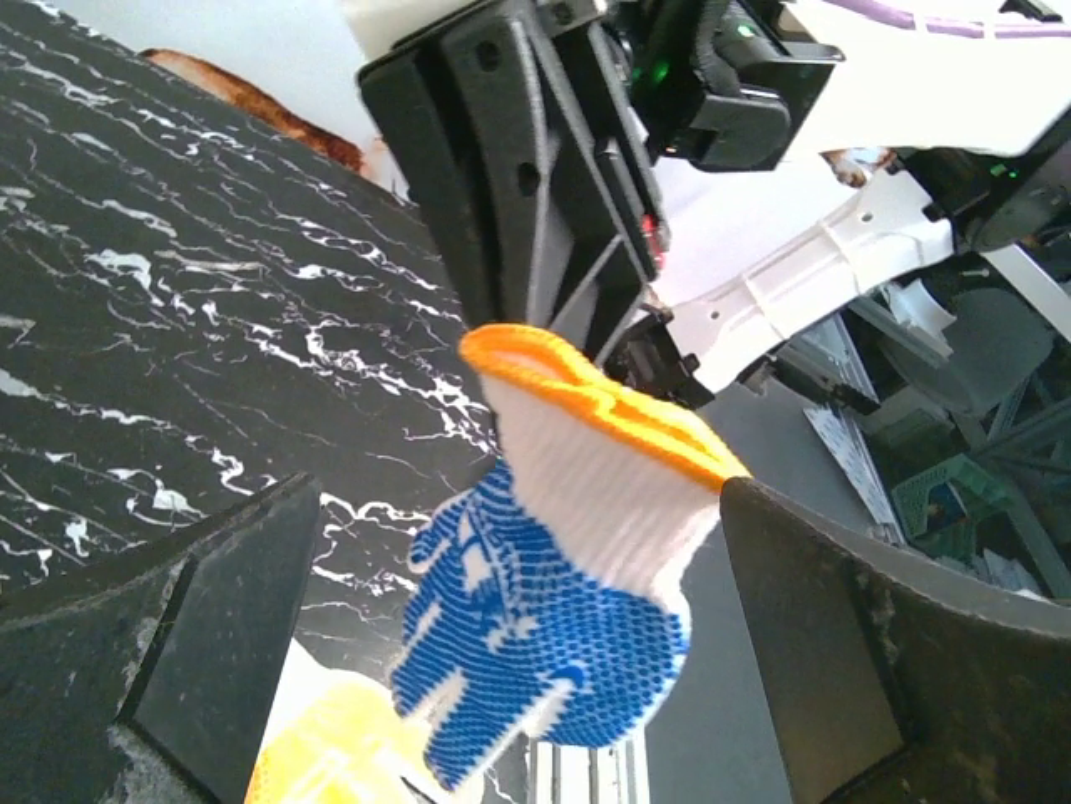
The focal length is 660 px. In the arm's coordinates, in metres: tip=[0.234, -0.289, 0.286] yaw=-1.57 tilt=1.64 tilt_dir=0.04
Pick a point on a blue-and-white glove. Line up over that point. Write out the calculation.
Blue-and-white glove: at (548, 623)
Where the gripper would land: (226, 780)
Gap right in the picture ≈ 0.022 m
Gap up in the picture ≈ -0.017 m, ignoring height (the point only appears above the landing spot because of the viewpoint)
Picture right, in the arm's axes = (cos(yaw), sin(yaw)) = (cos(-1.57), sin(-1.57)) = (0.001, -1.000)
Picture up, in the arm's axes = (-sin(yaw), cos(yaw)) = (1.000, 0.001)
Move = gap right × picture right + gap up × picture up = 0.022 × (0.001, -1.000) + (-0.017) × (1.000, 0.001) = (-0.017, -0.022) m
New position = tip + move = (0.234, -0.289) + (-0.017, -0.022) = (0.217, -0.311) m
Length of the move = √((-0.017)² + (-0.022)²) = 0.028 m
Lined up before moving (within 0.02 m)? 0.028 ≥ 0.02, so no
